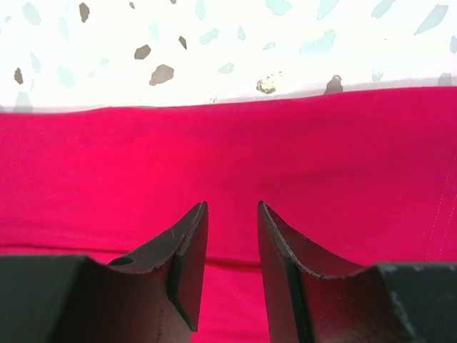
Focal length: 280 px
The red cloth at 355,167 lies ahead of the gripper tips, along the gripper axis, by 0.036 meters.
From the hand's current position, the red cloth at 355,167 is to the right.
